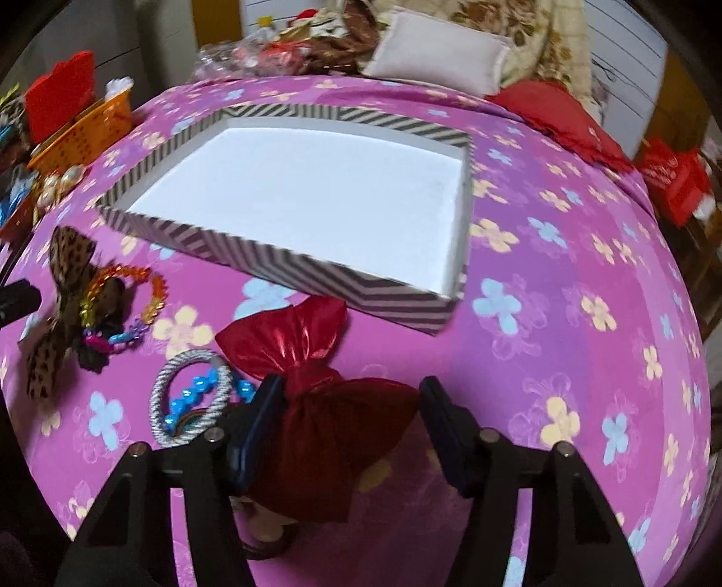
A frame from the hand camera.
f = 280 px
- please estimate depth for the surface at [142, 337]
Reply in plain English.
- Roughly 144 mm from the viewpoint.
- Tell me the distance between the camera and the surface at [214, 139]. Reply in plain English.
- Its depth is about 289 mm.
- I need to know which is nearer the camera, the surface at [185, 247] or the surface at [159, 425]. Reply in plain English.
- The surface at [159, 425], it seems.
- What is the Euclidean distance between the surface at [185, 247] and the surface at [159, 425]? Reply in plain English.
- ~120 mm
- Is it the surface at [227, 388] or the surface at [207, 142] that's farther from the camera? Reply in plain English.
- That would be the surface at [207, 142].
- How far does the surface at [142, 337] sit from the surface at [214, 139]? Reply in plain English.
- It's about 290 mm.
